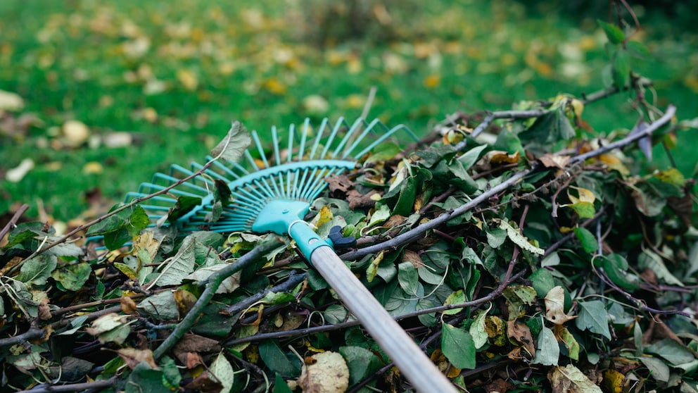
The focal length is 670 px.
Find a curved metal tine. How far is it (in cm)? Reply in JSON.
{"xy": [381, 138], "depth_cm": 87.0}
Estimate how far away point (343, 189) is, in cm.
77.7
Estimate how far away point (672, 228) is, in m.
0.890
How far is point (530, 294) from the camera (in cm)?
68.2
